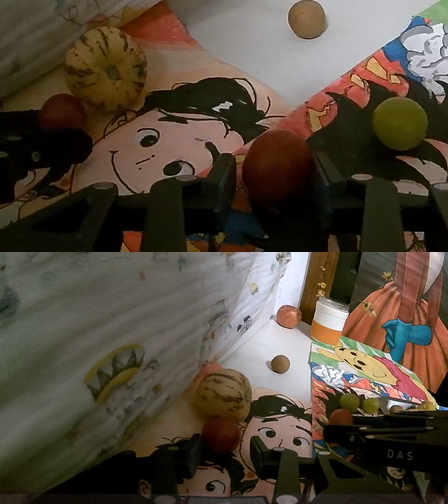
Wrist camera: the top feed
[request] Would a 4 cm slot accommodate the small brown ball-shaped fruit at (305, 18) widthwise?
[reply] yes
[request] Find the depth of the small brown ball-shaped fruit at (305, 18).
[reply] 25.4 cm
